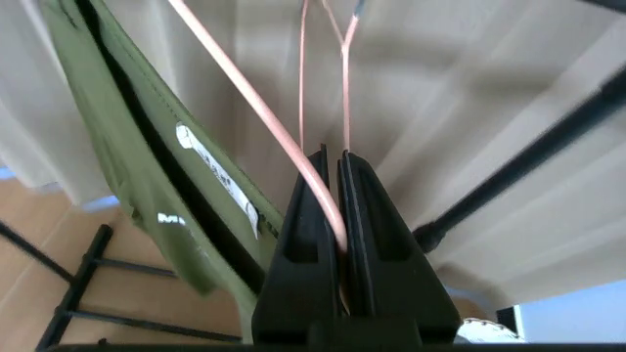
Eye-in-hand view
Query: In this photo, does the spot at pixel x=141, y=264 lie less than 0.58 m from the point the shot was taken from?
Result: no
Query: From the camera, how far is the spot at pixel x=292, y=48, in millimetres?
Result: 533 mm.
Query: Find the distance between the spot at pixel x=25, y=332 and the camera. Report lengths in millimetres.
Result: 883 mm, roughly.
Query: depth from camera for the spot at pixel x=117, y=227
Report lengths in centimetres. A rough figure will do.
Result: The camera is 107 cm from the spot at pixel x=117, y=227.
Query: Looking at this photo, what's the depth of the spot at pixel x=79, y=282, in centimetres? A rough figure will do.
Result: The depth is 96 cm.
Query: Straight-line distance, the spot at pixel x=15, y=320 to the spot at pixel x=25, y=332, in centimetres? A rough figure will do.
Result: About 5 cm, straight-line.
